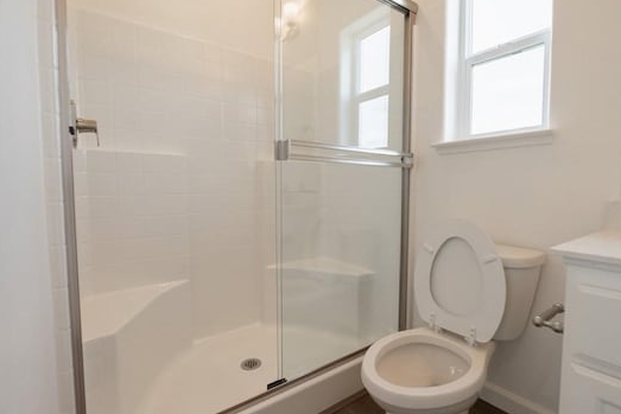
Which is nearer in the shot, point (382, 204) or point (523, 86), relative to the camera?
point (523, 86)

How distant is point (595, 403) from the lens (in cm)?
66

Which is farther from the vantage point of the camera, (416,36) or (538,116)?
(416,36)

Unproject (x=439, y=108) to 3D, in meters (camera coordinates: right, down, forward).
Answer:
(0.67, -0.51, 1.52)

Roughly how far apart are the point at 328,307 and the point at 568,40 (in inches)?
60.5

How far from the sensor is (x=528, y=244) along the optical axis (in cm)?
123

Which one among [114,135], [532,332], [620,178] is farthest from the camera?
[114,135]

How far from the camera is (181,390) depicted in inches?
56.6

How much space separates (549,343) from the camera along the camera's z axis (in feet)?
3.91

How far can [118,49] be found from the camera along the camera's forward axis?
5.12 feet

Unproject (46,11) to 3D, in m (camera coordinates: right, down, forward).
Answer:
(-0.55, -0.41, 0.65)

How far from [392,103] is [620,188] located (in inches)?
40.7

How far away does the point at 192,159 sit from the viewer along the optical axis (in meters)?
1.80

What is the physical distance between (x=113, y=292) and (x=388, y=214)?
4.91ft

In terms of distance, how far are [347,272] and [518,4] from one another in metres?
1.52

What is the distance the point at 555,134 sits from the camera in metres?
1.13

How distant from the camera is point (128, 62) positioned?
5.22ft

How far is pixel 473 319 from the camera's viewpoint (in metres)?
1.12

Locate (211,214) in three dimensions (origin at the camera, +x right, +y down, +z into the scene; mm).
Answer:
(-597, 43, 1882)

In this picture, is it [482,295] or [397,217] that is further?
[397,217]

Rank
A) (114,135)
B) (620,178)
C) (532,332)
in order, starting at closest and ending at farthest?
(620,178) < (532,332) < (114,135)

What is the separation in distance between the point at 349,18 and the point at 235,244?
4.81 ft

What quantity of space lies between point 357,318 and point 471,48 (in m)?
1.56
